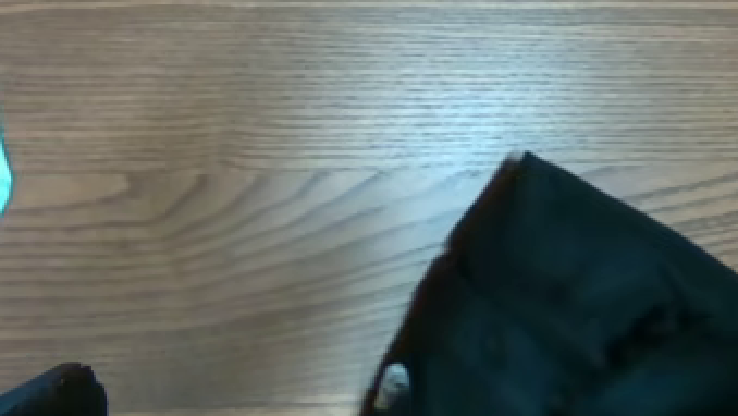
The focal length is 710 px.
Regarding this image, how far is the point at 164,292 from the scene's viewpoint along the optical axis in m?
0.387

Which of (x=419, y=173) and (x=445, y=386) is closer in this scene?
(x=445, y=386)

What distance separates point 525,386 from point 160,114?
0.776 ft

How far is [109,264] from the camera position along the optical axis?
0.385 metres

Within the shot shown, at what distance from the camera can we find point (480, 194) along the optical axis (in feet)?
1.292

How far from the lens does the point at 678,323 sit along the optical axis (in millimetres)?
353

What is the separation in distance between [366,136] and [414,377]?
13.1 cm

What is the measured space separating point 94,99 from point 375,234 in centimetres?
16.3

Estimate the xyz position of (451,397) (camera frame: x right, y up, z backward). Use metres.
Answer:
(0.043, -0.095, -0.363)

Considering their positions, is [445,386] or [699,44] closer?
[445,386]

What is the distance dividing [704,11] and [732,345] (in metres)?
0.195

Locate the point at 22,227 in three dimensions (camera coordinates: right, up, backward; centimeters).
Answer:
(-17.5, -0.9, -38.3)

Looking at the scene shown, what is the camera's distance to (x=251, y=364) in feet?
1.279

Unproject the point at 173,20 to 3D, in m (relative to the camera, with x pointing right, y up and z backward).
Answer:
(-0.103, 0.100, -0.384)

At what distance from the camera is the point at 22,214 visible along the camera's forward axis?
38.3 centimetres

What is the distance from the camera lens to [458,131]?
39.3cm

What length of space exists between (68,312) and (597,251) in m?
0.274

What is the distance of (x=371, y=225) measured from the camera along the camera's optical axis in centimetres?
39.1

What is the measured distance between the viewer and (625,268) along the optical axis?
0.357 metres

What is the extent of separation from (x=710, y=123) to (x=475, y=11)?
156 mm
